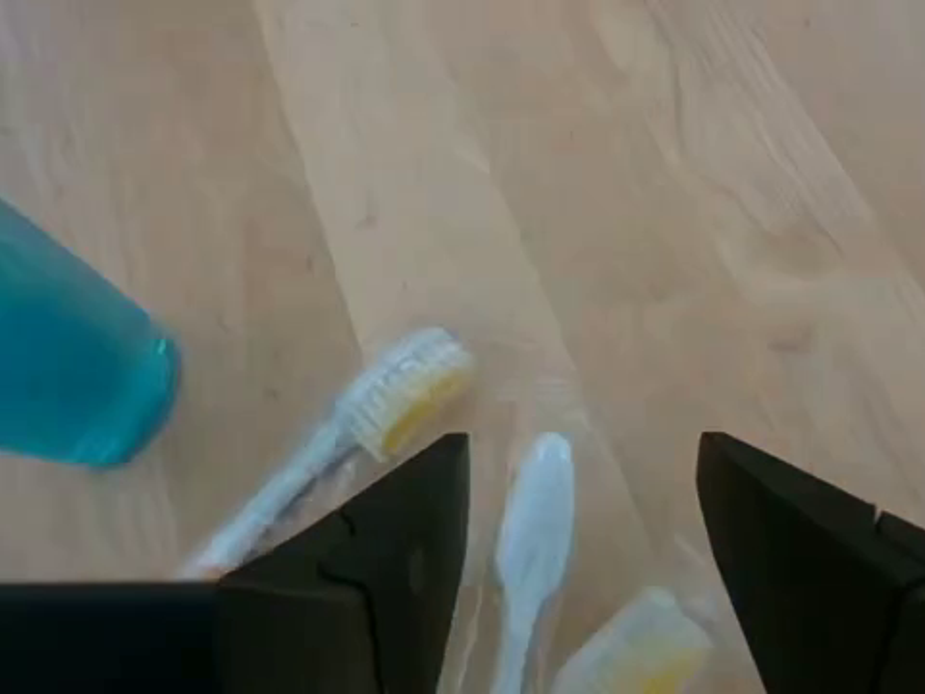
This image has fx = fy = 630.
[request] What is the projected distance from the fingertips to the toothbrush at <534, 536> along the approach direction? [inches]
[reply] 0.6 inches in the pointing direction.
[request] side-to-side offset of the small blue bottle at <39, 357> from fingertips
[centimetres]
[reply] Close to 9.5 centimetres left.
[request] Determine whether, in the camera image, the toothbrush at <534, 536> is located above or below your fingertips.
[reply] In the camera image, the toothbrush at <534, 536> is below the fingertips.
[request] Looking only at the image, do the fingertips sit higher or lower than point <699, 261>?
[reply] The fingertips are lower in the image.
